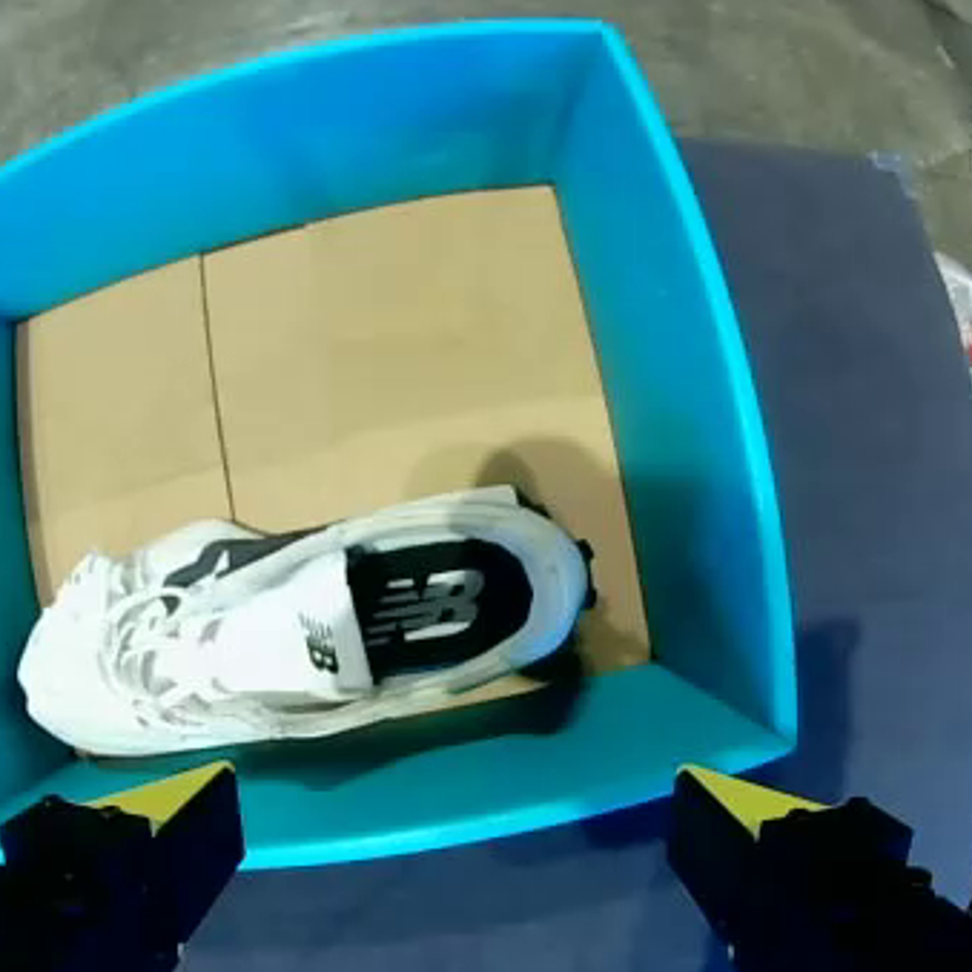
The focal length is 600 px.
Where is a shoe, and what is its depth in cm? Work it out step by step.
Location: (219, 669)
Edges: (293, 535), (317, 734)
Span in the image = √((317 − 293)² + (734 − 535)²) = 200 px
Real span ≈ 8.0 cm
Distance from the camera = focal length × real span ÷ span in the image = 600 × 8.0 ÷ 200 = 24.0 cm
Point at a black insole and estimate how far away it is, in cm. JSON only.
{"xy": [434, 603], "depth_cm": 27.2}
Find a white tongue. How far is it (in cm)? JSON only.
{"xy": [288, 640], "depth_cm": 22.2}
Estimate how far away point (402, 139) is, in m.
0.24
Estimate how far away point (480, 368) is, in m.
0.31
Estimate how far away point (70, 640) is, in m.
0.22
